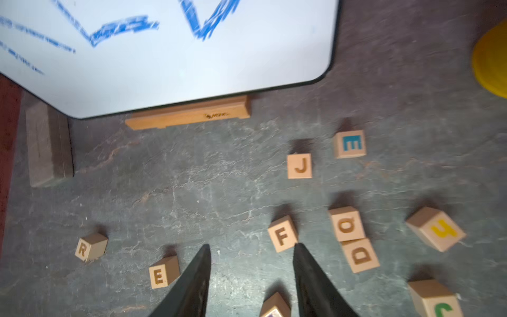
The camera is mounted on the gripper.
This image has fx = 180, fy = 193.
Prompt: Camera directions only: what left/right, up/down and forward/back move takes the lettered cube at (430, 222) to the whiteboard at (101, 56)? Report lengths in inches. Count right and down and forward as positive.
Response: [-14.3, -6.8, 0.6]

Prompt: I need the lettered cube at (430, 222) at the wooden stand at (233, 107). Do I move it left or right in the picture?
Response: left

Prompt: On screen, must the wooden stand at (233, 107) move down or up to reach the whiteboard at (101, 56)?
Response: up

